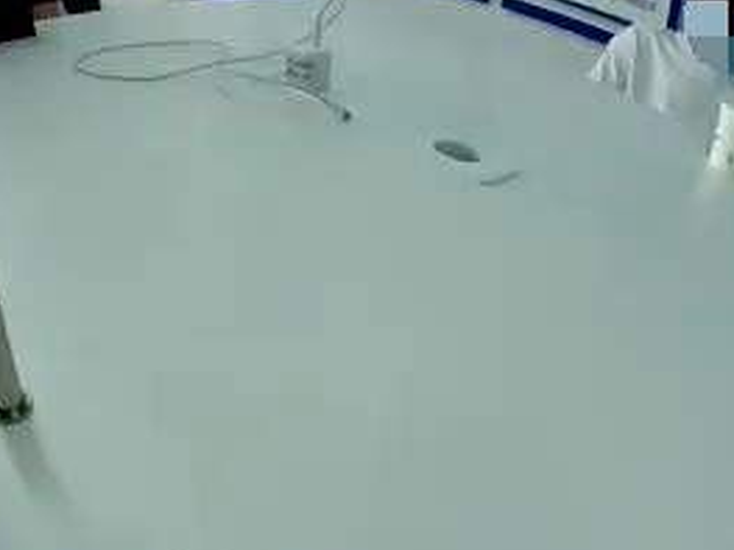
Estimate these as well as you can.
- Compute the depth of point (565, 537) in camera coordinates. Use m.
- Approximately 0.186 m
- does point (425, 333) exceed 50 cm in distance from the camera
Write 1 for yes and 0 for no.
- 0
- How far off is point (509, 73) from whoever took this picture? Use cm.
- Approximately 77.1 cm
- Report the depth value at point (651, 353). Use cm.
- Approximately 28.9 cm
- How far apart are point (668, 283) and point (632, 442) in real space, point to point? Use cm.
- Approximately 16.7 cm
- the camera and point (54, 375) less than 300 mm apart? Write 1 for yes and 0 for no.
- 1
